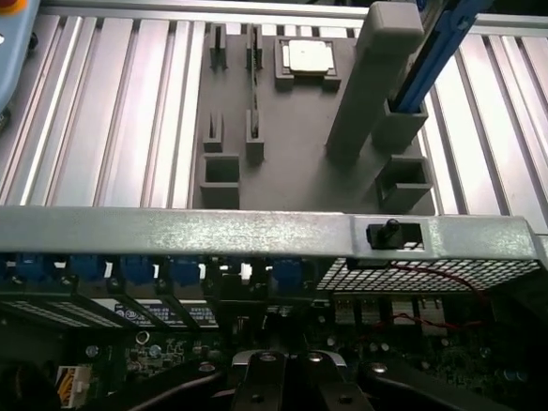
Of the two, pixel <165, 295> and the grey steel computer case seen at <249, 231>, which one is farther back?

pixel <165, 295>

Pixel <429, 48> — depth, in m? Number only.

0.26

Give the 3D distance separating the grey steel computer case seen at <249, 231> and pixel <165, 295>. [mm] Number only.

58

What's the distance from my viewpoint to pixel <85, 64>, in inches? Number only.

15

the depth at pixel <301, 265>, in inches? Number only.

6

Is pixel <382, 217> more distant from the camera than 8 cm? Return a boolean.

True

